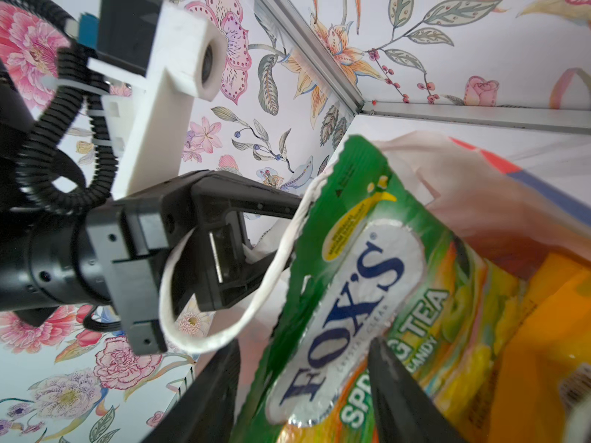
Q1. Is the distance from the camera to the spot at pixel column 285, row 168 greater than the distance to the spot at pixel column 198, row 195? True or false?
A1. true

